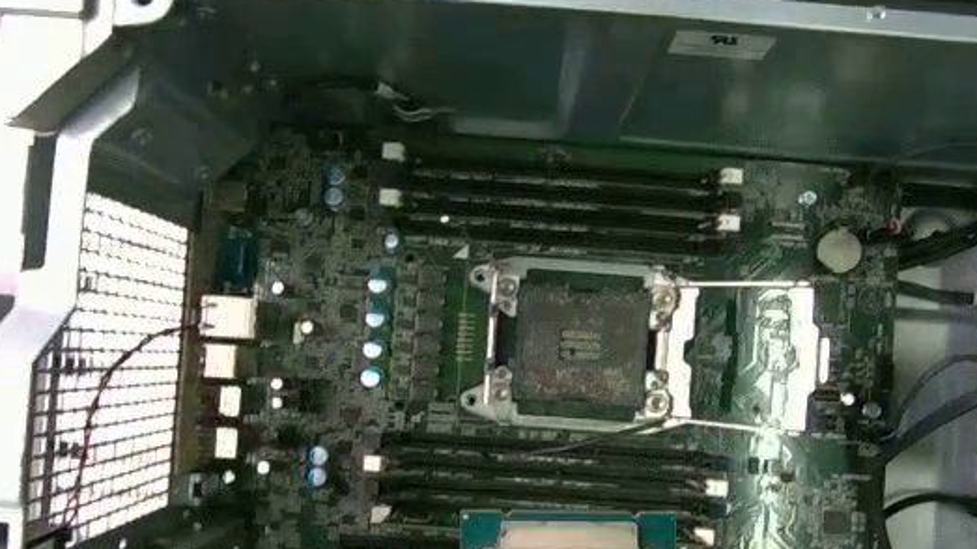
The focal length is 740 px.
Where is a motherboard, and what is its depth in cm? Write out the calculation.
Position in the image: (499, 323)
Endpoints: (205, 412), (871, 442)
Size in pixels = sqrt((871 - 205)**2 + (442 - 412)**2) = 667 px
Physical size ~ 29.6 cm
Depth = focal length * physical size / size in pixels = 740 * 29.6 / 667 = 32.8 cm
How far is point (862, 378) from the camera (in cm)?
33.8
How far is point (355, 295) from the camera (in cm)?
33.4
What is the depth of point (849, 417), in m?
0.337
